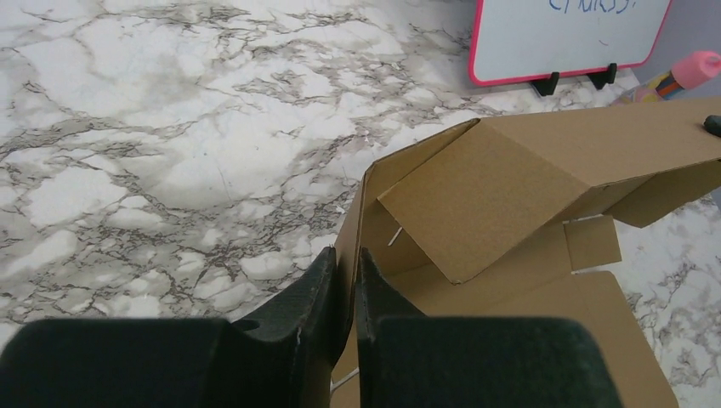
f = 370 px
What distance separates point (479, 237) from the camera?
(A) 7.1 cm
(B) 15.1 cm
(B)
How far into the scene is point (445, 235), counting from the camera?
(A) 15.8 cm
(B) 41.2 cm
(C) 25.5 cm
(A)
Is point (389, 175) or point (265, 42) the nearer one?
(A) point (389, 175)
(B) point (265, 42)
(A)
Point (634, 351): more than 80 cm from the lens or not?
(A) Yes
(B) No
(B)
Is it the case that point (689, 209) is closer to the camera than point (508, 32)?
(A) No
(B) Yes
(A)
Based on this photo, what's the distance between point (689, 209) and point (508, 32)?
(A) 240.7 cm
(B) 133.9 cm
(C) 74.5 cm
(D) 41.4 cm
(D)
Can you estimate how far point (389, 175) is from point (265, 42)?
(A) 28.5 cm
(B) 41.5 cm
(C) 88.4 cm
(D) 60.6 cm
(A)
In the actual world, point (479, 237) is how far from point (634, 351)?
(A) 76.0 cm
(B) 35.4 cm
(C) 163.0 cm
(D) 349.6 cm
(B)
